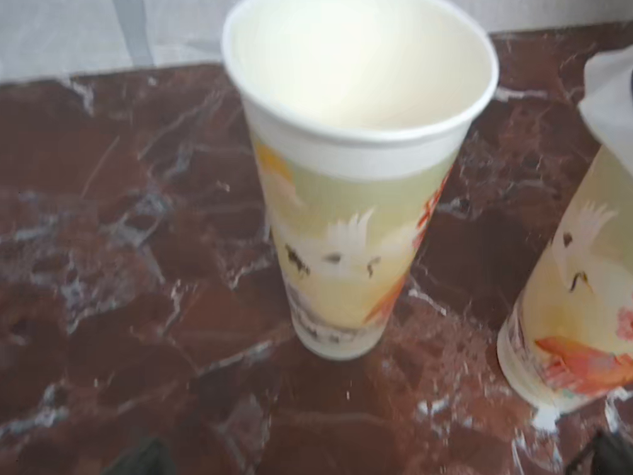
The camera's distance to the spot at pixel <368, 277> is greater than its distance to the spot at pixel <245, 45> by 33 millimetres.
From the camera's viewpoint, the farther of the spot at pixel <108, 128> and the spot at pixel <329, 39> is the spot at pixel <108, 128>.
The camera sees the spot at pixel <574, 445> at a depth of 221 millimetres.
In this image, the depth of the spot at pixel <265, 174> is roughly 150 millimetres.
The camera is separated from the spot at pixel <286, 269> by 197 millimetres.
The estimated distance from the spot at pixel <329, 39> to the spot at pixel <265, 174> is 60 millimetres.
